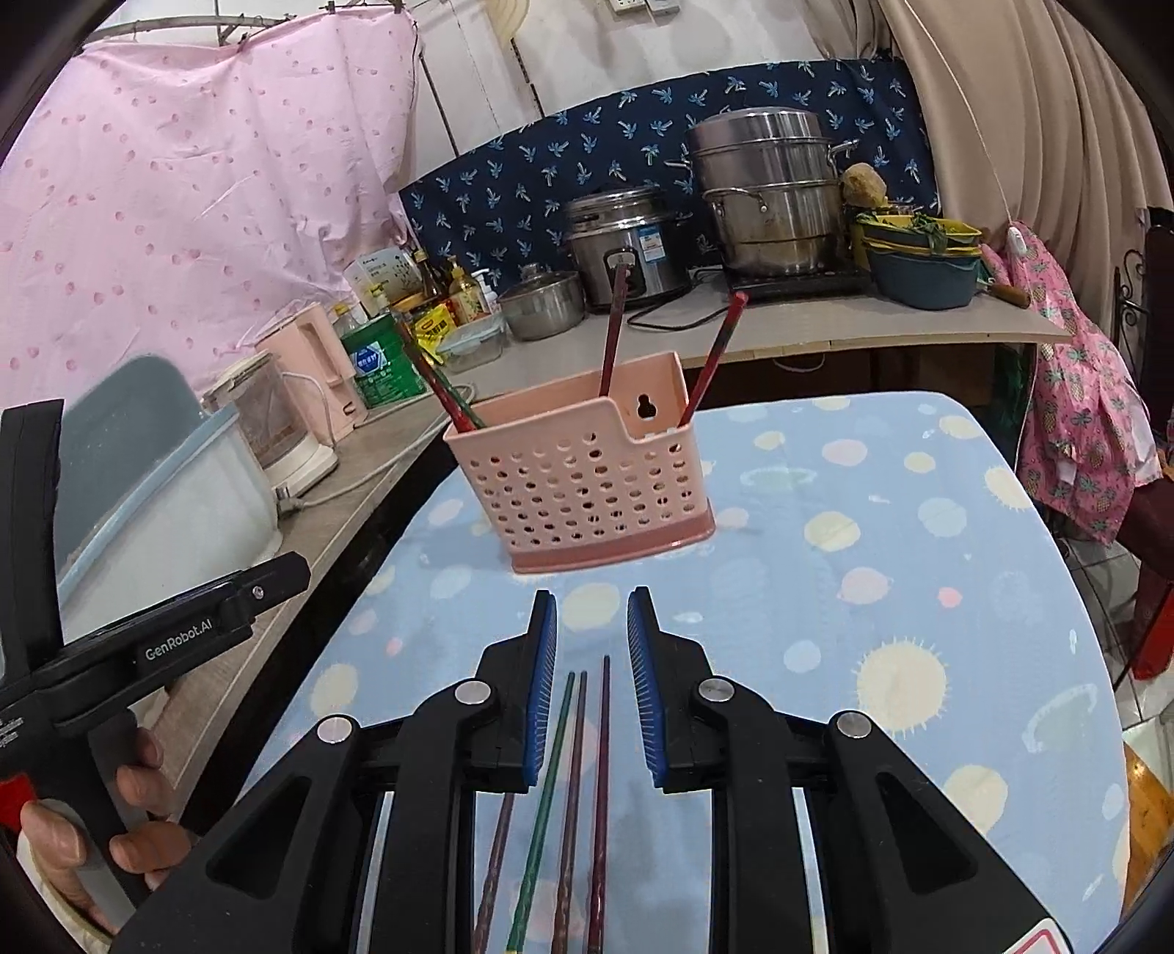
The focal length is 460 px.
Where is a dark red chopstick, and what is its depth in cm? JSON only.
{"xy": [601, 776], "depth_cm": 23.5}
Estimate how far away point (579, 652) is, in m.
0.32
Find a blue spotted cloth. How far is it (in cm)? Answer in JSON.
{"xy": [878, 568], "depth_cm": 28.3}
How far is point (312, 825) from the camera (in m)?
0.04
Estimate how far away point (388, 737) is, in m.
0.07
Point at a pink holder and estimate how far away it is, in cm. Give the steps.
Location: (580, 478)
Endpoints: (479, 500), (695, 443)
Apparent span = √((695 − 479)² + (500 − 443)²) = 223 px
Physical span ≈ 17.8 cm
Depth = focal length × physical span / apparent span = 460 × 17.8 / 223 = 36.7 cm
